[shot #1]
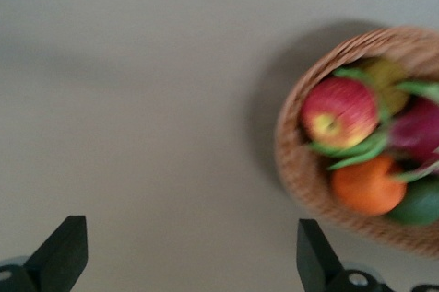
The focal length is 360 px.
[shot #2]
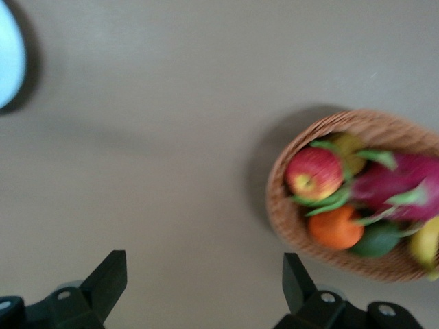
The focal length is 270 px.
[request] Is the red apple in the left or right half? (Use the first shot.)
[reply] right
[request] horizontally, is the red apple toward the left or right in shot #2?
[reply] right
